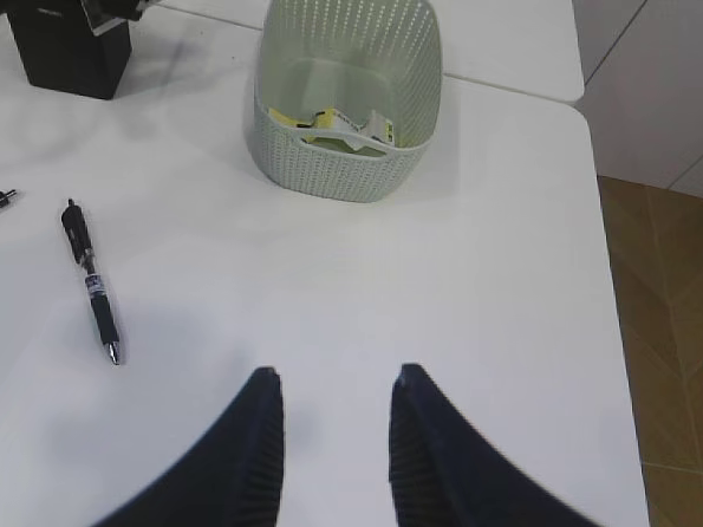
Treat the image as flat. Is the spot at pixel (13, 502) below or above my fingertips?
In the image, the spot at pixel (13, 502) is below the fingertips.
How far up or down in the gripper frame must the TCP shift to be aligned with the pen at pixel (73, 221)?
Move 8.7 cm down.
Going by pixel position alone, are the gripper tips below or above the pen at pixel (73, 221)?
The gripper tips appear below the pen at pixel (73, 221) in the image.
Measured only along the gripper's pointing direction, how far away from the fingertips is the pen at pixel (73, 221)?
Estimated 33.3 cm.
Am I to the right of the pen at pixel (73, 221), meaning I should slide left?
Yes
